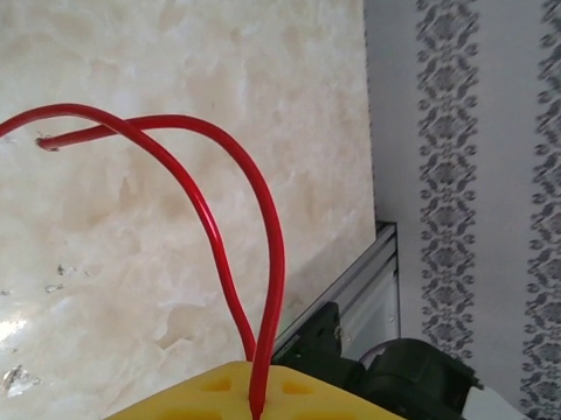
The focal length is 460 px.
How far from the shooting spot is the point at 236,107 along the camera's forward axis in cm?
34.0

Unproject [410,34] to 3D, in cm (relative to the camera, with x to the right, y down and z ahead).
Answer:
(16.1, -21.8, 58.3)

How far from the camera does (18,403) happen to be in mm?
208

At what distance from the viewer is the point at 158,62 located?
27.3 cm

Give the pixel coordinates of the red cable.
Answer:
(279, 243)

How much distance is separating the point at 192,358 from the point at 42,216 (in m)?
0.150

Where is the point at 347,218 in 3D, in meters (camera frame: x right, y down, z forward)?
(0.075, 0.010, 0.524)

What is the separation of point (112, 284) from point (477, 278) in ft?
1.727

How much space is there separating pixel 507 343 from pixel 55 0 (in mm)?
660

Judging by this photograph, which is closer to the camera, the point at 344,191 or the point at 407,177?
the point at 344,191

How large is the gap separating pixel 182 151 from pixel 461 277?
48.6 cm

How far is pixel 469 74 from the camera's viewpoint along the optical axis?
0.564m

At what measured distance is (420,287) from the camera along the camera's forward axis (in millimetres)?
680

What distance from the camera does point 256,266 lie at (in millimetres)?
374

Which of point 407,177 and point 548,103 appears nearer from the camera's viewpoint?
point 548,103

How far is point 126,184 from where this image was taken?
0.258 metres

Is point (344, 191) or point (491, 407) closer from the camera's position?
point (491, 407)

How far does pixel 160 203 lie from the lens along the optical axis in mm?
281
